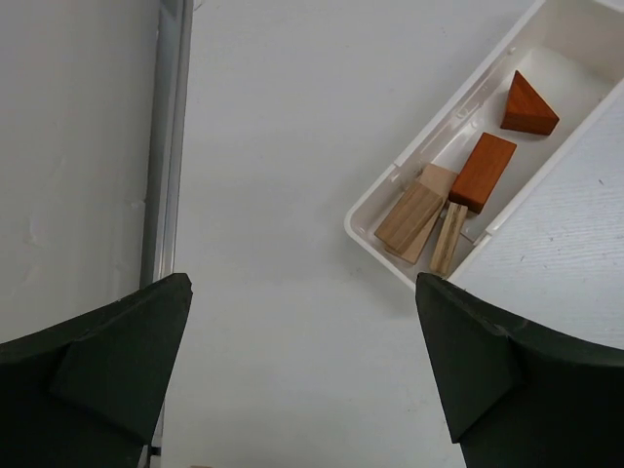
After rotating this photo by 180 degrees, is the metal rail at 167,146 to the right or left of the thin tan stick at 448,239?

right

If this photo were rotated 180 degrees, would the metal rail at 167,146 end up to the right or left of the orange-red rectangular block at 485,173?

right

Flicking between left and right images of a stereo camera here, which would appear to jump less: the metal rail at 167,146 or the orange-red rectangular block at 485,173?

the metal rail

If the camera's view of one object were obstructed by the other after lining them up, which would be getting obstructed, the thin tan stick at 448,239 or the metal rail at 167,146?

the metal rail

